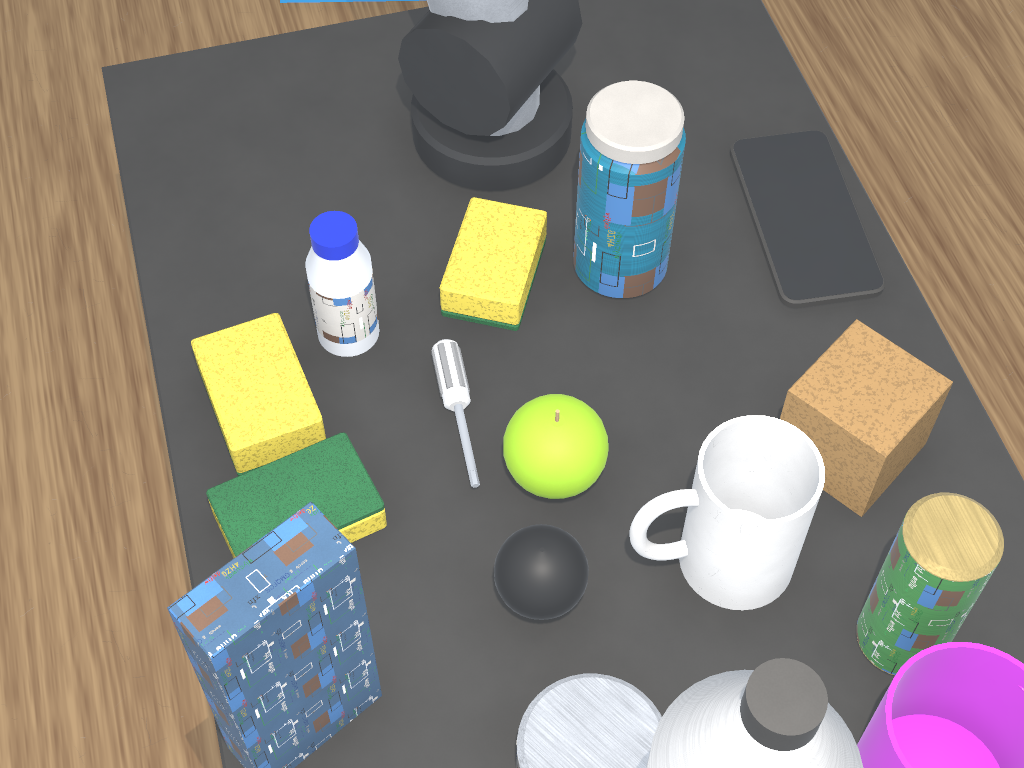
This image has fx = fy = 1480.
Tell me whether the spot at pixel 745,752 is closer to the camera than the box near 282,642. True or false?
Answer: True.
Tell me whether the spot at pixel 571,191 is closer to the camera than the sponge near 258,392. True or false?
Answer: False.
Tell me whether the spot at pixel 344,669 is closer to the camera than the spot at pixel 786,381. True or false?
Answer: True.
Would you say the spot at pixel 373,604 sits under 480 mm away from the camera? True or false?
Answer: False.
